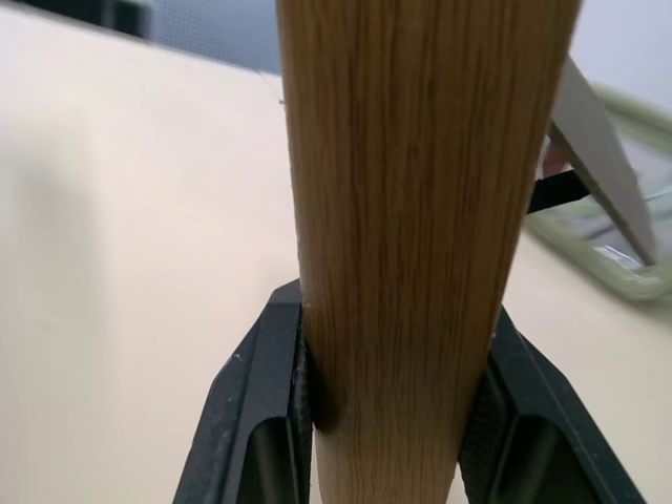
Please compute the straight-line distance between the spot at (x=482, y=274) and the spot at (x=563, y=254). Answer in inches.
17.0

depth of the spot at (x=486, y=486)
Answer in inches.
2.6

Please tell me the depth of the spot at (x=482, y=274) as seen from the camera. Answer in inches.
2.2

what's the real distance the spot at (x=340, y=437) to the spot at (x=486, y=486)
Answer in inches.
1.0

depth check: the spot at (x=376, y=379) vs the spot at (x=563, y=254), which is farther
spot at (x=563, y=254)

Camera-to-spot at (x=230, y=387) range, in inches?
2.4

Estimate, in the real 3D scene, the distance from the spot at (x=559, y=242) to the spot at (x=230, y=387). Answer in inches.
17.4

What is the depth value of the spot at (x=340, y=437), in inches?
2.9

